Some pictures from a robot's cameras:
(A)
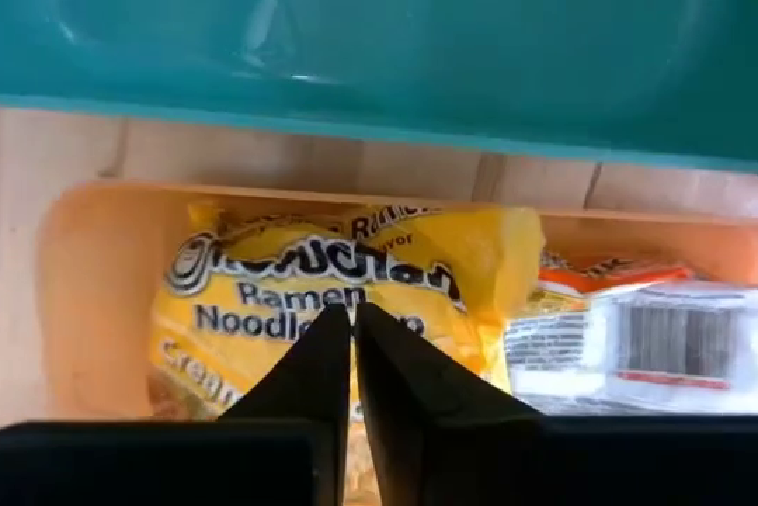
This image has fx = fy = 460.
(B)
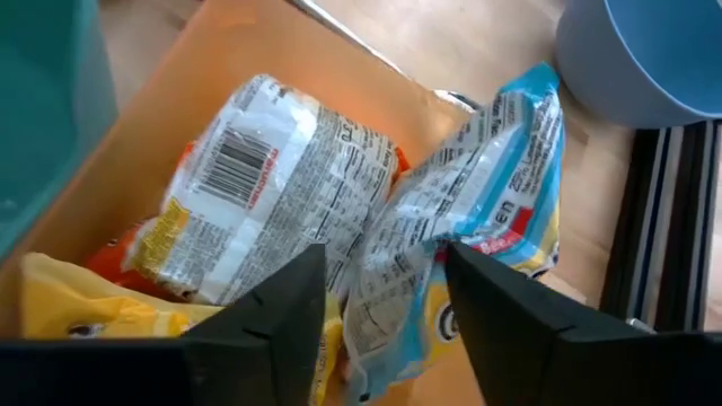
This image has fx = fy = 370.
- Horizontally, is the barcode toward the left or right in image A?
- right
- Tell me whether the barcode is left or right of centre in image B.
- left
